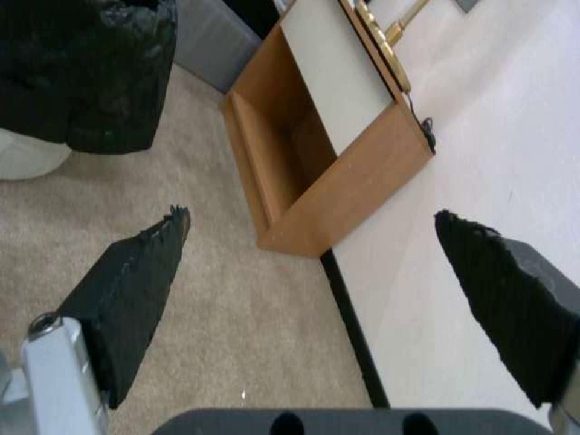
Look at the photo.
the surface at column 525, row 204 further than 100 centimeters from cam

No

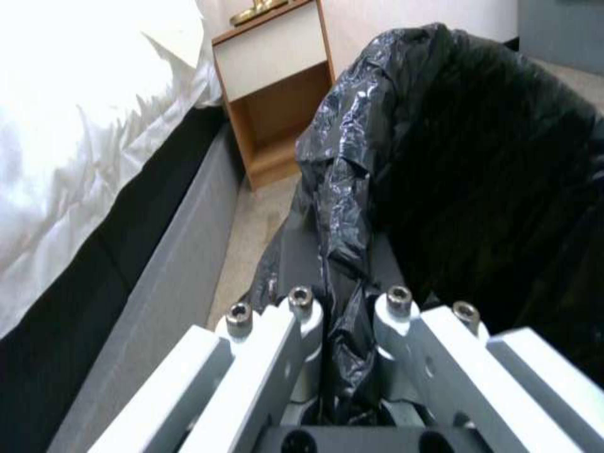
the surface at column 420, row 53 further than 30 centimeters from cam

No

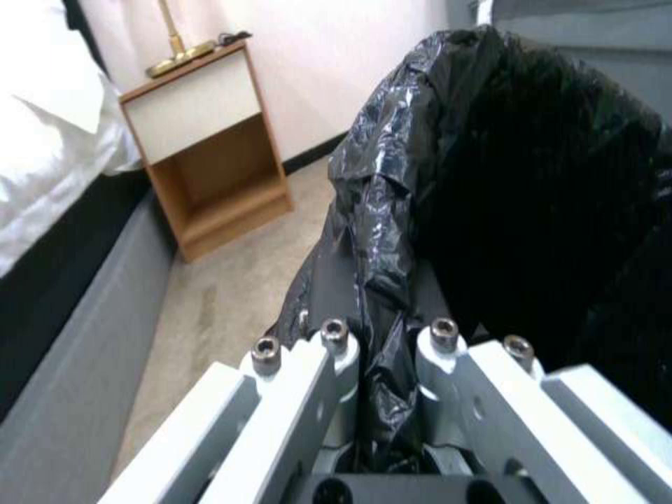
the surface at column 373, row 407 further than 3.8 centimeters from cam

Yes

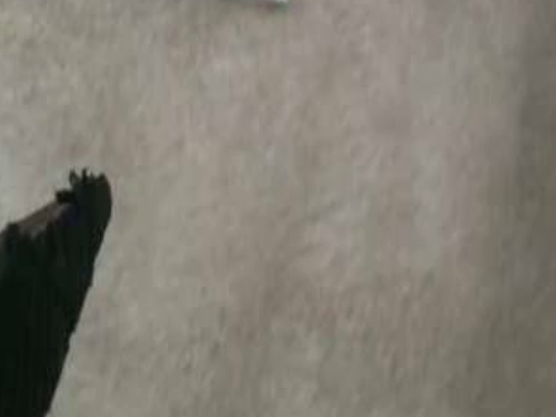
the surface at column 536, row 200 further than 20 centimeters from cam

Yes

